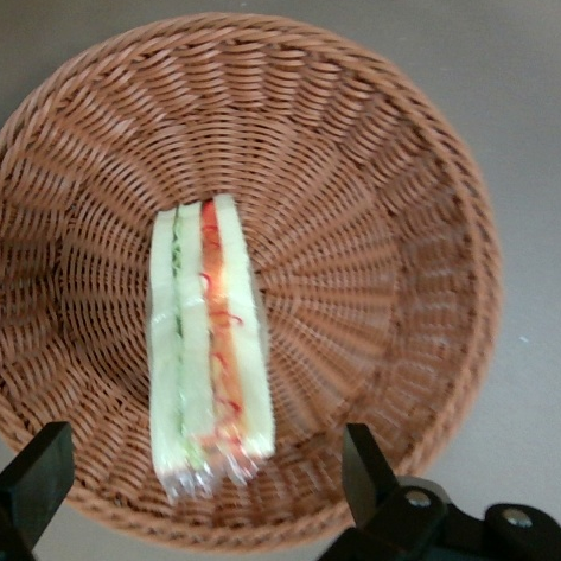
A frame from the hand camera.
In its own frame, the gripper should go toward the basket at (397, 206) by 4 inches right and 3 inches up.
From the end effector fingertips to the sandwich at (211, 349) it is 2 inches.
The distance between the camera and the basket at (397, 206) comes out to 11 inches.
